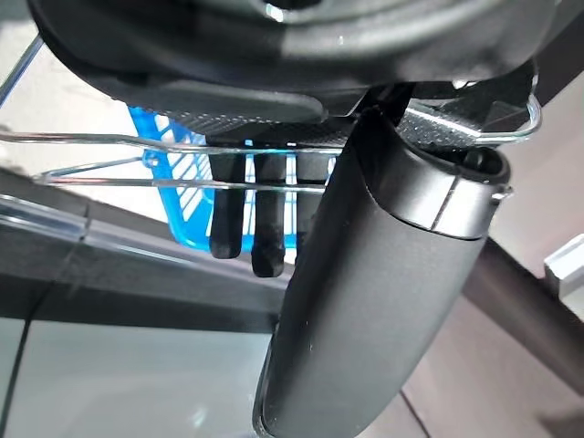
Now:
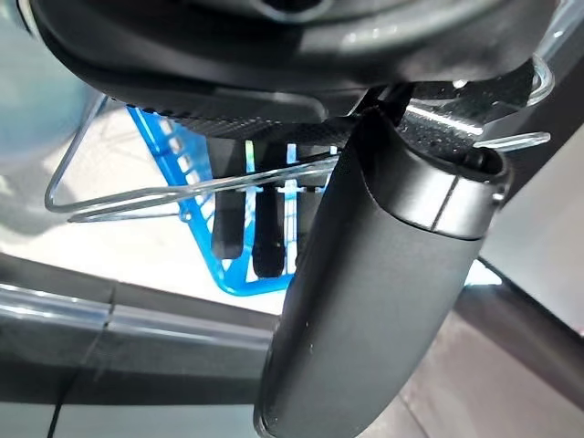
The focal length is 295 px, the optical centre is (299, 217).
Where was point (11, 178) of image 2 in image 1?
out of view
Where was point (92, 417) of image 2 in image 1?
[65, 333]
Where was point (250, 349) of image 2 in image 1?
[231, 278]
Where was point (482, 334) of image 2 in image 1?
hidden
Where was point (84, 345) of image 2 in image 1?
[58, 257]
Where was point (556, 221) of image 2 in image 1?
[528, 174]
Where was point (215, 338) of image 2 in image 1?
[196, 264]
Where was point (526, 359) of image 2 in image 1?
[477, 298]
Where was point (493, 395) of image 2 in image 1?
[444, 328]
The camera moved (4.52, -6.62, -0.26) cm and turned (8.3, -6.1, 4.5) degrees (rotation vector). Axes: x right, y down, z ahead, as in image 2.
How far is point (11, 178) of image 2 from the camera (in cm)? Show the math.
Same point in image 1: out of view, so can't triangulate
Estimated depth ≈ 54.9 cm
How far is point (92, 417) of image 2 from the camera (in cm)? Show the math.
Same point in image 1: (65, 333)
Lens distortion: small
Without the rotation = (65, 333) rotated by (-8.3, 6.1, -4.5) degrees = (109, 392)
Parallax in y = 392 - 417 = -25 px
Pixels from centre = 392 - 217 = 175 px
Depth = (focal length * move down - pixels from centre * move ahead) / parallax = (295 * (-6.62) - 175 * (-0.26)) / (-25) = (-1952.9 - (-45.5)) / (-25) = -1907.4 / (-25) = 76.3 cm
